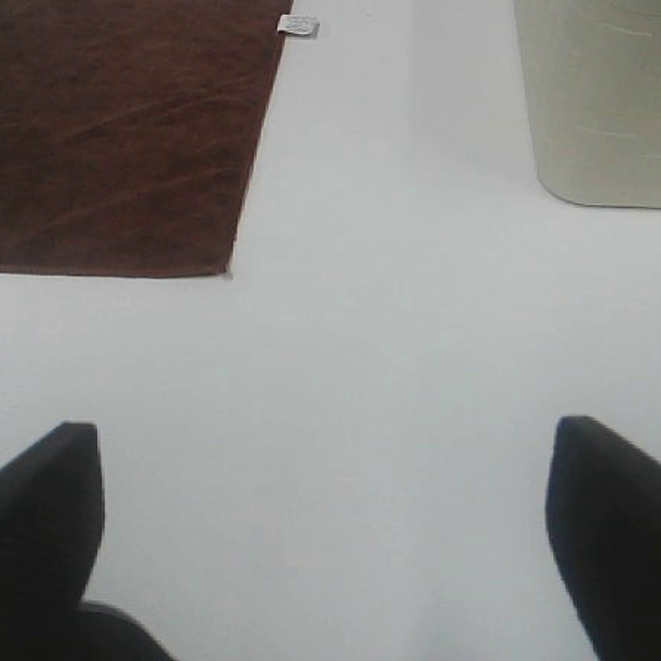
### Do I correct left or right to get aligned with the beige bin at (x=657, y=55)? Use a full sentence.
To reach the beige bin, the hand has to go right.

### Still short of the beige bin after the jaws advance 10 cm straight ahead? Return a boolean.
true

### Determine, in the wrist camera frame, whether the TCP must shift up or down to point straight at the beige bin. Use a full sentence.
To aim directly at the beige bin, the end effector must shift, in its own camera frame, up.

